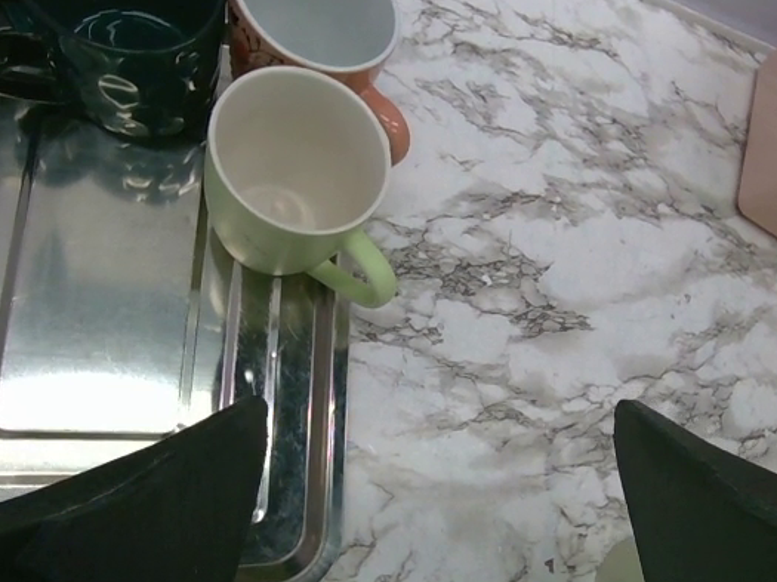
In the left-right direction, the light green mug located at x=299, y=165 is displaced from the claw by 92 millimetres left.
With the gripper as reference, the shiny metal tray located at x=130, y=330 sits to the left.
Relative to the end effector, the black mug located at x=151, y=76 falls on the left.
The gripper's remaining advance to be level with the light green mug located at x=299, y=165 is 217 millimetres.
